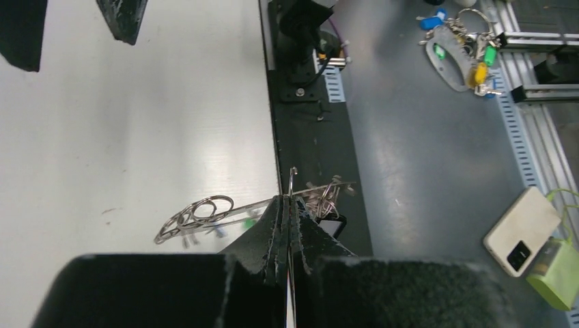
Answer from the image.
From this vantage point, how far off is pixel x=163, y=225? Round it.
around 40 cm

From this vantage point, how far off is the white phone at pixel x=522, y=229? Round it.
around 51 cm

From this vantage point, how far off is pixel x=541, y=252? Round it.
around 51 cm

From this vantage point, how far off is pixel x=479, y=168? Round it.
around 54 cm

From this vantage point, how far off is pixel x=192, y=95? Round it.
around 46 cm

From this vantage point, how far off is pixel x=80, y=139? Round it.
around 41 cm

